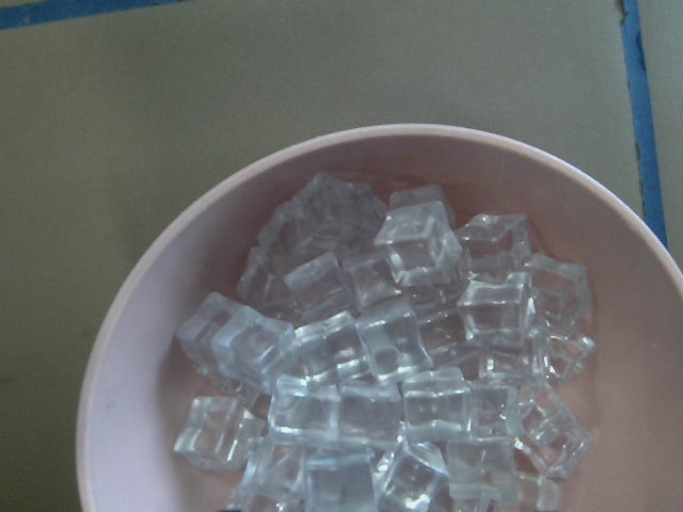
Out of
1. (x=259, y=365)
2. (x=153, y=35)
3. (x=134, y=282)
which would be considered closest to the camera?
(x=134, y=282)

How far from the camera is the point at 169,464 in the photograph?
0.191m

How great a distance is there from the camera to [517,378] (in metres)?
0.194

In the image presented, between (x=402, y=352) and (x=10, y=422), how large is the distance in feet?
0.662

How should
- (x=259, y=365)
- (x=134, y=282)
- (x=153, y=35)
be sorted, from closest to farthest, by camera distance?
(x=134, y=282), (x=259, y=365), (x=153, y=35)

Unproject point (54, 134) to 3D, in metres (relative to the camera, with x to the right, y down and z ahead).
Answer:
(-0.138, -0.057, 0.236)

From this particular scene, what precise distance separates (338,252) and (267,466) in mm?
88

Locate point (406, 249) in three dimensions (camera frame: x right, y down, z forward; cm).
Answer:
(2.3, -0.2, 17.6)

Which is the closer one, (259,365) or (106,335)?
(106,335)

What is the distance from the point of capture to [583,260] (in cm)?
18.4

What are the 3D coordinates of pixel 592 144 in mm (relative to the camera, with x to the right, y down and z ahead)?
(124, -55, 245)

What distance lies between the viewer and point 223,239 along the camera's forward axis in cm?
17.3

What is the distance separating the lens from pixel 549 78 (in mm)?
242

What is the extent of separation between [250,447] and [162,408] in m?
0.038

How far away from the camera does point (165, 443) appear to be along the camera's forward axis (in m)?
0.191

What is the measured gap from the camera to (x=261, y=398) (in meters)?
0.199

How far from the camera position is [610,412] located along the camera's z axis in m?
0.199

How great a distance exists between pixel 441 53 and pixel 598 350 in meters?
0.153

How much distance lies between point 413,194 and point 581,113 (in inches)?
4.53

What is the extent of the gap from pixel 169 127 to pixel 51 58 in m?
0.064

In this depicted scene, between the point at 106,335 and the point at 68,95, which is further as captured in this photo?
the point at 68,95

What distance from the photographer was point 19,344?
0.794 feet

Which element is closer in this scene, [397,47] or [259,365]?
[259,365]
